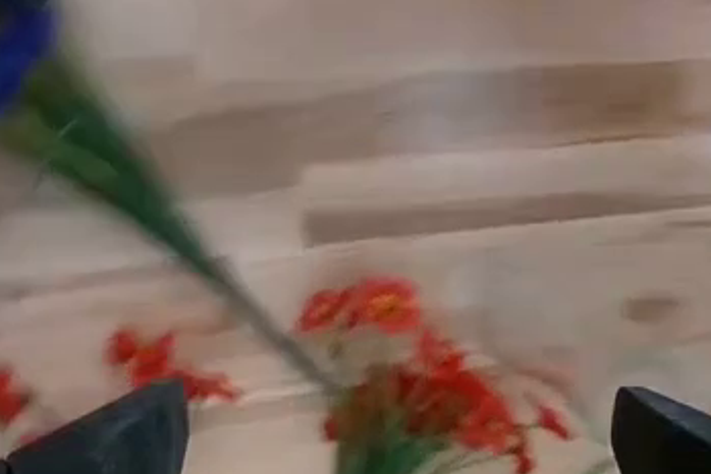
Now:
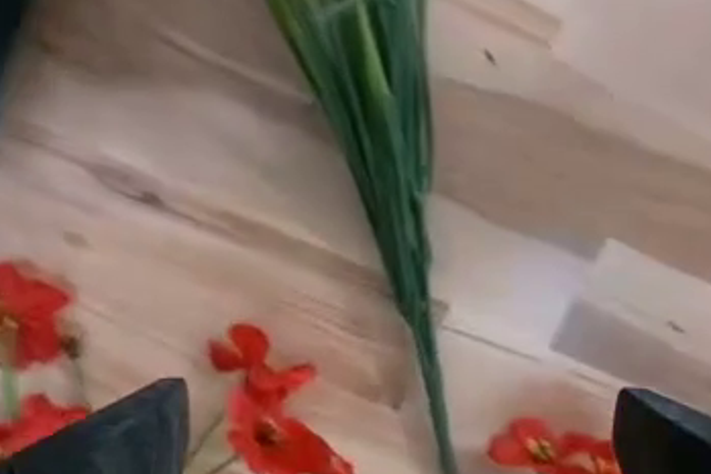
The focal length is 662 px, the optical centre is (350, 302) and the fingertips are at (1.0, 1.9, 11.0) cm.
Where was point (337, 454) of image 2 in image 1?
[211, 373]
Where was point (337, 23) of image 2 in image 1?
[65, 137]
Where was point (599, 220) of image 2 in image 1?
[291, 159]
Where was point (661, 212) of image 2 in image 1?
[327, 132]
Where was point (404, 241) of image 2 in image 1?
[183, 235]
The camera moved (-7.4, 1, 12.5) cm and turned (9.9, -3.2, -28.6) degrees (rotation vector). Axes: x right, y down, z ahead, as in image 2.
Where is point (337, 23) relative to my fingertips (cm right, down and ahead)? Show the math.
Same point in image 1: (65, 137)
Lens distortion: small
Without the rotation = (65, 137) rotated by (-9.9, 3.2, 28.6) degrees = (196, 153)
Shift in x = 196 - 337 = -141 px
Pixels from centre = 196 - 350 = -154 px
Depth = (focal length * move right - pixels from centre * move ahead) / shift = (662 * (-7.4) - (-154) * 12.5) / (-141) = (-4898.8 - (-1925)) / (-141) = -2973.8 / (-141) = 21.1 cm
Right of the camera = (x - centre x) * depth / focal length = (337 - 350) * 21.1 / 662 = -0.4 cm
Down from the camera = (y - centre y) * depth / focal length = (23 - 302) * 21.1 / 662 = -8.9 cm
Offset = (right, down, depth) - fingertips = (-0.4, -8.9, 21.1) - (1.0, 1.9, 11.0) = (-1.4, -10.8, 10.1) cm
Between the fingers? no
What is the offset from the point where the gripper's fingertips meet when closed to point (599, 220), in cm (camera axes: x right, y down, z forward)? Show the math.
Same point in image 1: (291, 159)
Lens distortion: small
Without the rotation = (291, 159) rotated by (-9.9, 3.2, 28.6) degrees = (374, 270)
Shift in x = 374 - 599 = -225 px
Pixels from centre = 374 - 350 = 24 px
Depth = (focal length * move right - pixels from centre * move ahead) / shift = (662 * (-7.4) - 24 * 12.5) / (-225) = (-4898.8 - 300) / (-225) = -5198.8 / (-225) = 23.1 cm
Right of the camera = (x - centre x) * depth / focal length = (599 - 350) * 23.1 / 662 = 8.7 cm
Down from the camera = (y - centre y) * depth / focal length = (220 - 302) * 23.1 / 662 = -2.9 cm
Offset = (right, down, depth) - fingertips = (8.7, -2.9, 23.1) - (1.0, 1.9, 11.0) = (7.7, -4.8, 12.1) cm
Between the fingers? no
